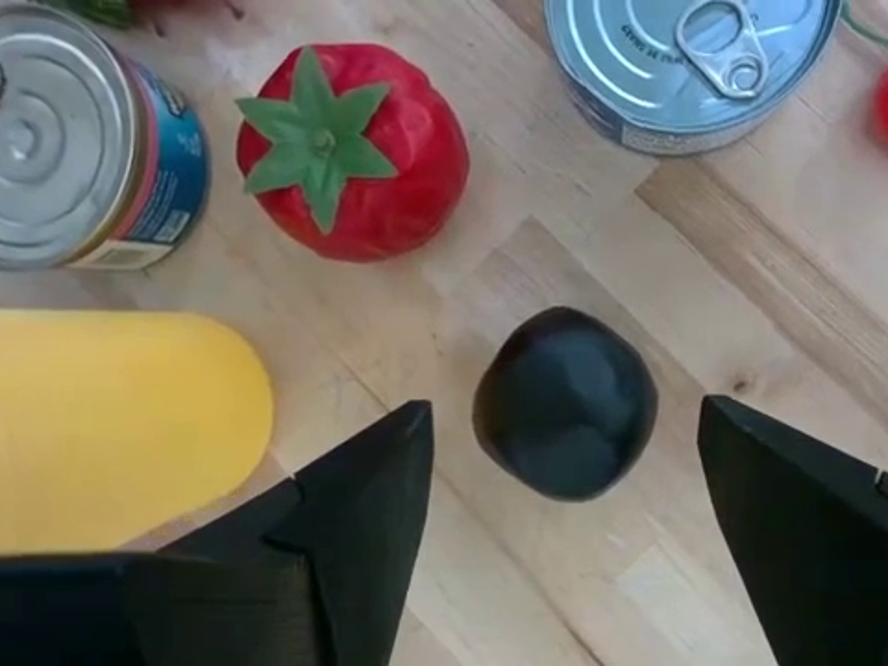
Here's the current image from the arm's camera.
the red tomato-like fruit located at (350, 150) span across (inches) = 2
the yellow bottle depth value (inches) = 6
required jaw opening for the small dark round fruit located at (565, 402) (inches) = 2
